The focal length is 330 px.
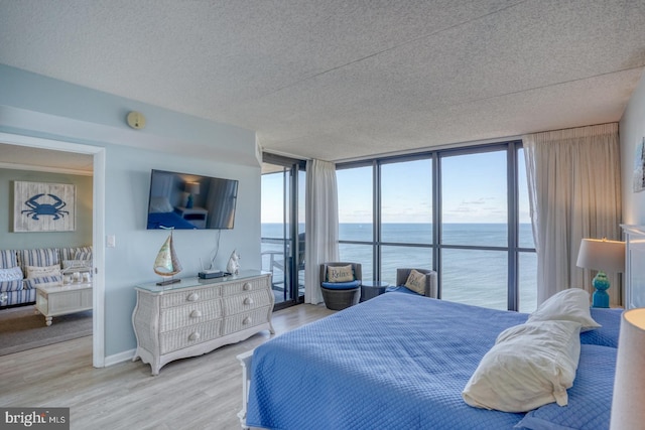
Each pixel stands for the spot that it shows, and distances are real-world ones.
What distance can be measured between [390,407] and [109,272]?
9.47ft

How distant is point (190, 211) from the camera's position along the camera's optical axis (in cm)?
359

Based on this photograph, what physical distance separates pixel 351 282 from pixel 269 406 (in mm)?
3354

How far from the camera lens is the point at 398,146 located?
467 centimetres

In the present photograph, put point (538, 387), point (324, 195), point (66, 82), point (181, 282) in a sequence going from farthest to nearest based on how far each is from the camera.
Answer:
1. point (324, 195)
2. point (181, 282)
3. point (66, 82)
4. point (538, 387)

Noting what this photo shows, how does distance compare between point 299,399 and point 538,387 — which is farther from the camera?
point 299,399

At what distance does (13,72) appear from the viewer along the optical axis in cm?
228

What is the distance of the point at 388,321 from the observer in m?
2.34

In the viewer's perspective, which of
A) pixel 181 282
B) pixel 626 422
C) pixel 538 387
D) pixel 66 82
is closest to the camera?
pixel 626 422

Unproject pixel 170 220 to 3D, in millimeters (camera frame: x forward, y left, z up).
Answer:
(3418, 1556, -52)

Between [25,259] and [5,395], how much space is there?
3.99 m

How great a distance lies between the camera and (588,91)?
2.64 meters

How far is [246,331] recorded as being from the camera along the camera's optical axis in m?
3.69

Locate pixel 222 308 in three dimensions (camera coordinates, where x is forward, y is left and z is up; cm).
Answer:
(345, 104, -97)

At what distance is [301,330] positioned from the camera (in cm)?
211

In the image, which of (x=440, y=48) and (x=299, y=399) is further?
(x=440, y=48)

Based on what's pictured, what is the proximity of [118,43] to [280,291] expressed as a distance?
13.3 ft

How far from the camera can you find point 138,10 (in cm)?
163

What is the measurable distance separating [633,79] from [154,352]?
4362 millimetres

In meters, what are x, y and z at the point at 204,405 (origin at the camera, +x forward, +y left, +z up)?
(2.43, 0.86, -1.39)

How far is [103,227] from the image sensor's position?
3086mm

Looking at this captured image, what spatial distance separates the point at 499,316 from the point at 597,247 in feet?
3.82

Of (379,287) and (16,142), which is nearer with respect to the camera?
(16,142)
